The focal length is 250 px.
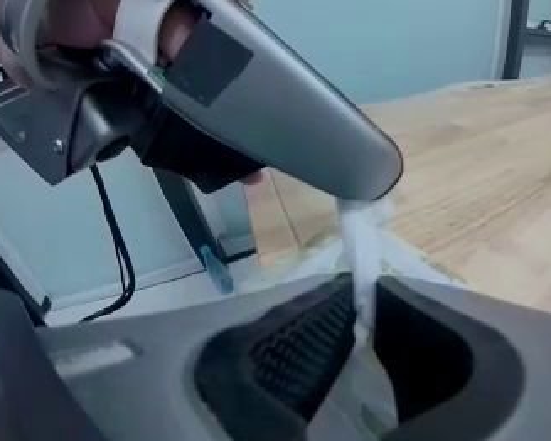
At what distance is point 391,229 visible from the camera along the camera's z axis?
226 mm

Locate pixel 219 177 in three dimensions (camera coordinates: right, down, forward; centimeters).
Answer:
(-2.8, -2.0, 12.9)

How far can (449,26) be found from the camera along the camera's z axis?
0.735 m

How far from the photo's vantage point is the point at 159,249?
1149 mm

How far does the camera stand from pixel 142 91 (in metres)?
0.111

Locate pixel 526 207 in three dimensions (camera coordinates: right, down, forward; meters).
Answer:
(0.261, 0.004, 0.189)

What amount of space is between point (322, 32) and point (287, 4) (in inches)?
6.38

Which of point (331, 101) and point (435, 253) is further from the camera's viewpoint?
point (435, 253)

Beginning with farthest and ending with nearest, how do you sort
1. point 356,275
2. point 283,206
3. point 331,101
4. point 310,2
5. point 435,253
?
point 310,2, point 283,206, point 435,253, point 356,275, point 331,101

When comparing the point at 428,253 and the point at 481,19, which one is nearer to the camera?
the point at 428,253

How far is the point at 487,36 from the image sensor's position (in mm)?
772

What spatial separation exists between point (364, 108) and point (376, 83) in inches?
21.61

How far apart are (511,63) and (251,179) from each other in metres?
1.652

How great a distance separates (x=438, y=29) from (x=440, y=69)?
0.202 meters

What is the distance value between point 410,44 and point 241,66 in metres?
1.139

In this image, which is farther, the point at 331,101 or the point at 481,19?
the point at 481,19

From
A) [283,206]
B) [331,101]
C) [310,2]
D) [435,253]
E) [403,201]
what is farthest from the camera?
[310,2]

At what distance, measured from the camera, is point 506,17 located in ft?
2.241

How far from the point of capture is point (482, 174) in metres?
0.248

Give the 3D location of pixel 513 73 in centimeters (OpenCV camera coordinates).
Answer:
(128.2, -76.7, 83.0)

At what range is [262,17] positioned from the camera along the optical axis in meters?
0.673

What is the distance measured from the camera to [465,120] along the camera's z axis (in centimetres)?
36.4
